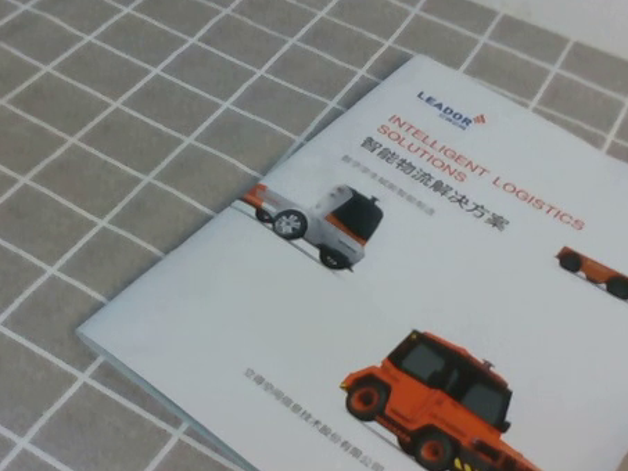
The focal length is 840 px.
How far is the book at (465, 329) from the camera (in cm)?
40.4
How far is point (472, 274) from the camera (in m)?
0.421
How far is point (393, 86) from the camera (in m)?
0.506
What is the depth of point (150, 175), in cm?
44.2
